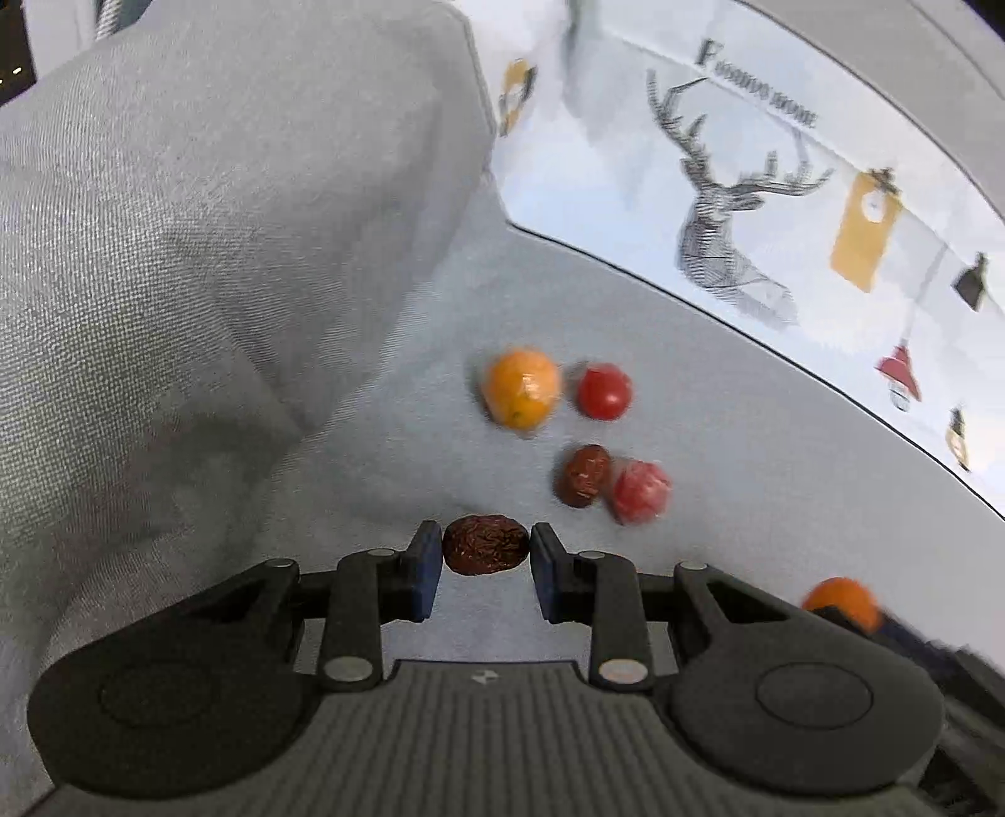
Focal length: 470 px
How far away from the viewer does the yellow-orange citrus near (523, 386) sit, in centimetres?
21.9 centimetres.
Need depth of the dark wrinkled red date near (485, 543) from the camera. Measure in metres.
0.140 metres.
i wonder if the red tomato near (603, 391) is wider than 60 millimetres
No.
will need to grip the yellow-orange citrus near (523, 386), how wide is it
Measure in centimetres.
3.8 centimetres.
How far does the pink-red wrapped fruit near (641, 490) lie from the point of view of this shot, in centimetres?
21.4 centimetres.
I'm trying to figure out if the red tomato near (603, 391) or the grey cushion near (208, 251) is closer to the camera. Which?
The grey cushion.
